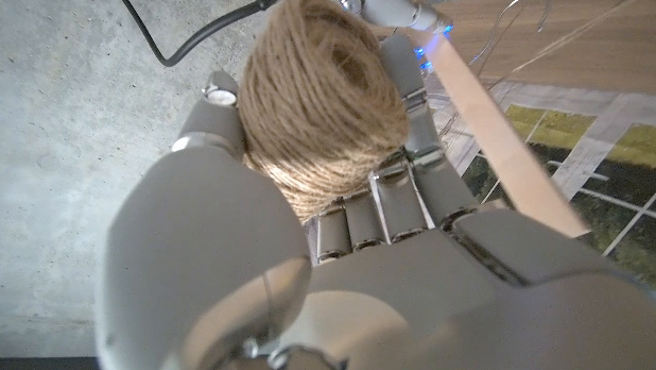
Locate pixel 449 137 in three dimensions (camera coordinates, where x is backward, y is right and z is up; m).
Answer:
(-0.665, 0.334, 0.119)

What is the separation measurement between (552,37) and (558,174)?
223 millimetres

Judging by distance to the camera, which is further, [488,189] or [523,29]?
[488,189]

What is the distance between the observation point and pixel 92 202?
732mm

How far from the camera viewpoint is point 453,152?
64.0cm

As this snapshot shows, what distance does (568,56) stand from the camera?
441mm

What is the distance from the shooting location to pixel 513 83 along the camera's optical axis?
591 mm

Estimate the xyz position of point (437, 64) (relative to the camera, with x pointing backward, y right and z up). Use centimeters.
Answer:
(-29.8, 13.4, 13.5)

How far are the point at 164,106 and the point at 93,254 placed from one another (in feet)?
1.783

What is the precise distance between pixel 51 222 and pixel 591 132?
137.7 cm

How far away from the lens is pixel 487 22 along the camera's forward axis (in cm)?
48.0

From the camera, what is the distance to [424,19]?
0.899 feet

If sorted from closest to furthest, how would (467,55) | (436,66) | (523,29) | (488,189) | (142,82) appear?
(436,66) < (523,29) < (488,189) < (467,55) < (142,82)

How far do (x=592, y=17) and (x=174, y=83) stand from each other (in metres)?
0.922

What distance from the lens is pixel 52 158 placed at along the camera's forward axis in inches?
25.65

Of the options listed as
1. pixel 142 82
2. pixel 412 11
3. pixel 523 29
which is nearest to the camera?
pixel 412 11

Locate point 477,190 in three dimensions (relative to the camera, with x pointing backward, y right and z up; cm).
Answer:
(-55.9, 34.5, -1.3)

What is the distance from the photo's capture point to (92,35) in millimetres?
600

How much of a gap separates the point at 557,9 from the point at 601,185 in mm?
273

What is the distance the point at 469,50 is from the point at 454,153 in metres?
0.224

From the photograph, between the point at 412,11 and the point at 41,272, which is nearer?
the point at 412,11

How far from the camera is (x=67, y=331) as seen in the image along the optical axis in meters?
0.847
